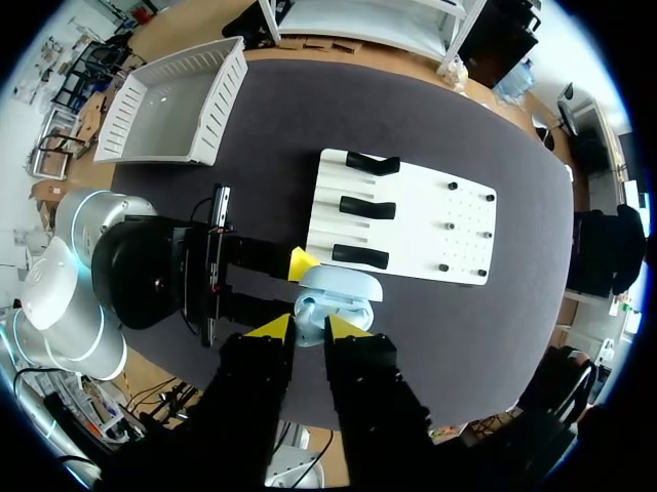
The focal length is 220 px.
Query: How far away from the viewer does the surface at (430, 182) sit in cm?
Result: 27.4
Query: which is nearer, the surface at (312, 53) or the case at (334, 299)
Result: case at (334, 299)
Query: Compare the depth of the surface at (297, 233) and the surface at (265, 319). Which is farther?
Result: surface at (297, 233)
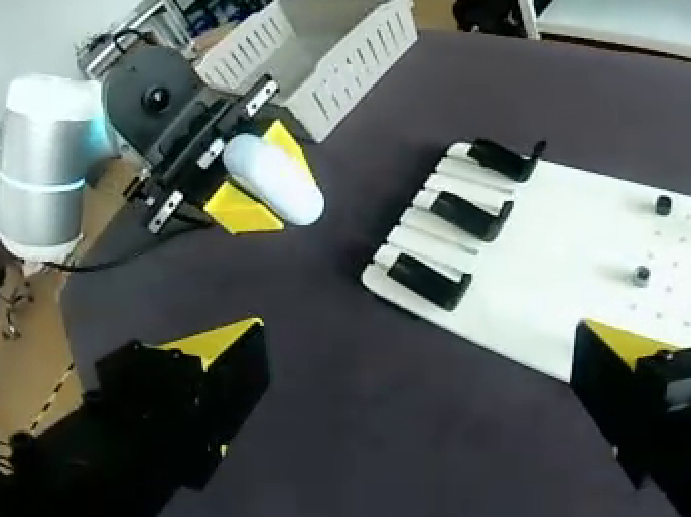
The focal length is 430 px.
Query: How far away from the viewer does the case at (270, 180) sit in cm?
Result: 19.0
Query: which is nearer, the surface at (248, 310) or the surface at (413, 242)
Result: surface at (413, 242)
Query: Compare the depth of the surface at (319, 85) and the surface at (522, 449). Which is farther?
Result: surface at (319, 85)
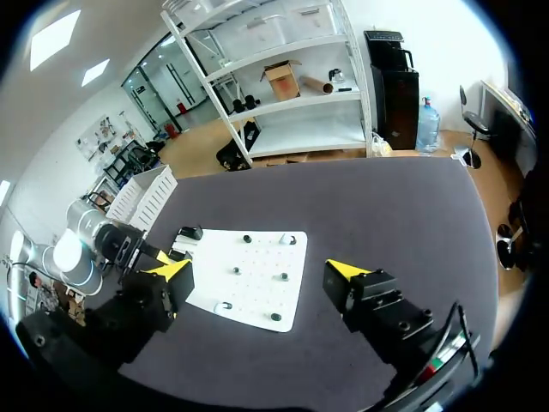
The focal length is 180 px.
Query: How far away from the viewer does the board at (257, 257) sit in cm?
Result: 28.9
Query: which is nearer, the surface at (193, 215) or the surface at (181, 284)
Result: surface at (181, 284)
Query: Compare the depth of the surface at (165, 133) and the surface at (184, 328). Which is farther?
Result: surface at (165, 133)
